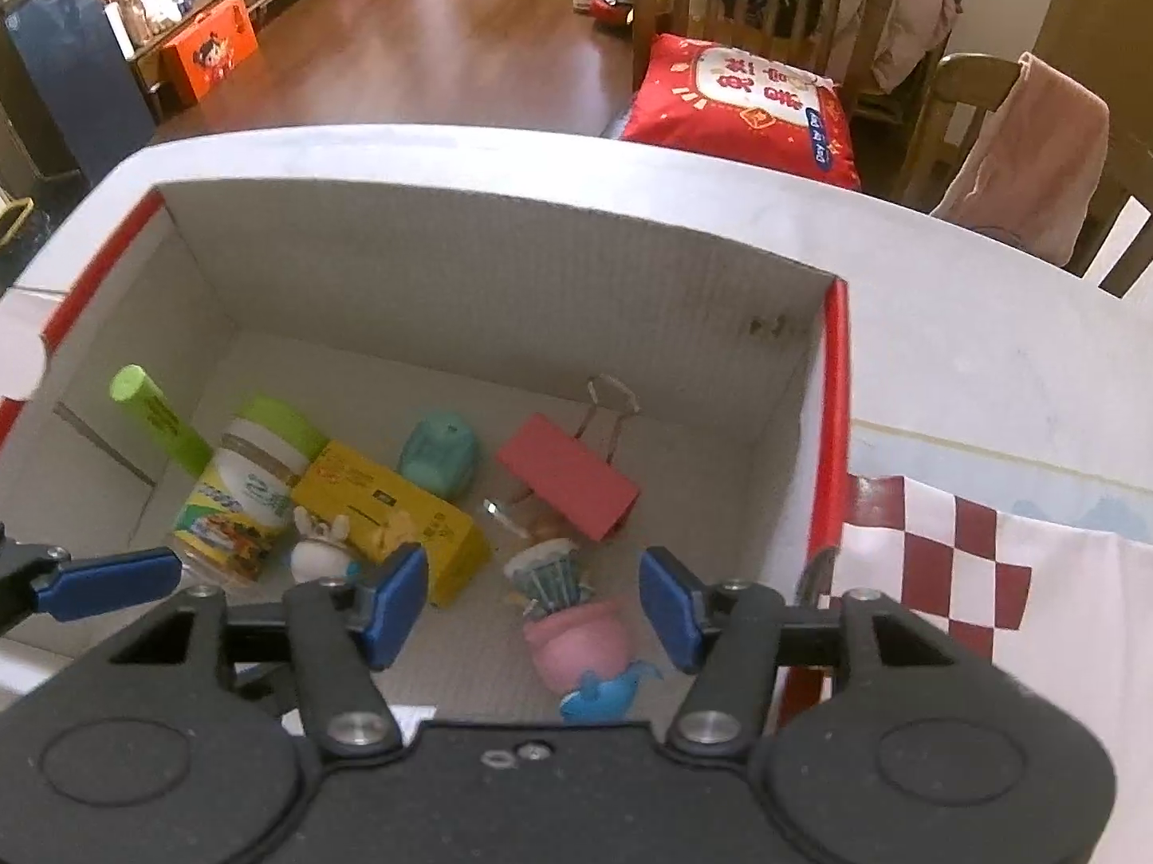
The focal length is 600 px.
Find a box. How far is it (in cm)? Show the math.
Location: (342, 481)
Edge pixels: (368, 556), (416, 487)
Span in the image = √((416 - 368)² + (556 - 487)²) = 84 px
Real span ≈ 3.1 cm
Distance from the camera = focal length × real span / span in the image = 600 × 3.1 / 84 = 22.1 cm
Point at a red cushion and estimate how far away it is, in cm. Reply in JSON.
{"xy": [710, 100], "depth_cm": 72.0}
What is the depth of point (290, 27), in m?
2.242
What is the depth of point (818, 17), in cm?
113.2
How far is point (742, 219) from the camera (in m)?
0.325
